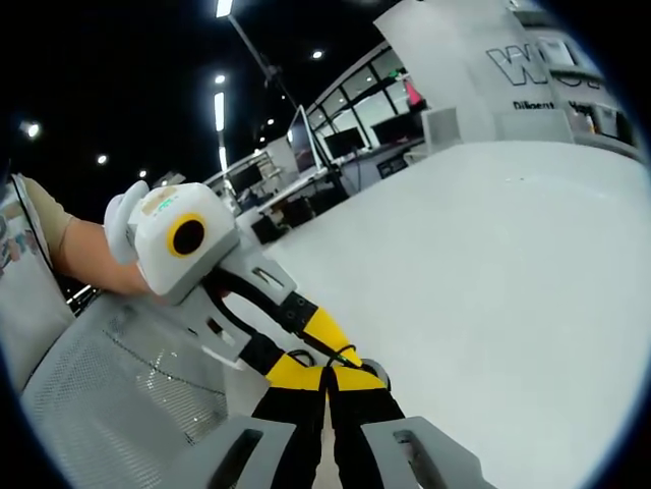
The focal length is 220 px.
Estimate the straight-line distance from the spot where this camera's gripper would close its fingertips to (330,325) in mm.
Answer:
23

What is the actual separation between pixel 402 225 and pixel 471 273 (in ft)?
0.56

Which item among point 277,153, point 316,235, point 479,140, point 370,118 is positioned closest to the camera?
point 316,235

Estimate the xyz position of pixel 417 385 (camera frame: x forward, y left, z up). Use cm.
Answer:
(12.0, -6.1, -8.6)

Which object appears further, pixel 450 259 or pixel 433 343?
pixel 450 259

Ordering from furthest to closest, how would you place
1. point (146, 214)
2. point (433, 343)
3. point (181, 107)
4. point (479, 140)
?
1. point (181, 107)
2. point (479, 140)
3. point (433, 343)
4. point (146, 214)

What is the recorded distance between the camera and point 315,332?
0.448 feet

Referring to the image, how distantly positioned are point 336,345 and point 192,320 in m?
0.10

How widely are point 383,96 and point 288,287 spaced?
141.04 inches

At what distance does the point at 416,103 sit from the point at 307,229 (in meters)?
2.13

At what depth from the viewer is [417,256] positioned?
0.25 m

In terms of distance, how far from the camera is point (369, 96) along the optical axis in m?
2.73

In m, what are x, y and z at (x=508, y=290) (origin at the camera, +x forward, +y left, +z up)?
(0.139, -0.158, -0.028)

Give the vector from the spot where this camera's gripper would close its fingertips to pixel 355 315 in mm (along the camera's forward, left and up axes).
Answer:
(86, -24, 5)

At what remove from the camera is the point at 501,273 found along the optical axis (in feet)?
0.52

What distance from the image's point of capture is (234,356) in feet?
0.39

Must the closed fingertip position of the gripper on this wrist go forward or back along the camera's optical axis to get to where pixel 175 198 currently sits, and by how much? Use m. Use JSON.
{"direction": "back", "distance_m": 0.024}

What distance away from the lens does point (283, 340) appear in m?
0.22

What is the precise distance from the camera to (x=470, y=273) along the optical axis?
18.1cm

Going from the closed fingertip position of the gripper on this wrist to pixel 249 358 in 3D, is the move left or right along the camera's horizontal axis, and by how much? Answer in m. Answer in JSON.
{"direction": "left", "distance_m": 0.054}

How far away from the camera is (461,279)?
18.1cm

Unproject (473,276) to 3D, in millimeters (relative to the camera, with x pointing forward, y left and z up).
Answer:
(175, -142, -17)

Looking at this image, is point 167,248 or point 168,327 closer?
point 167,248

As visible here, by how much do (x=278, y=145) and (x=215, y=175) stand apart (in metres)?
1.55

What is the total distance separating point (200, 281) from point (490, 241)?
0.29m

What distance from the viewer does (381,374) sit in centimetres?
12.5

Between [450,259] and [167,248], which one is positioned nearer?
[167,248]
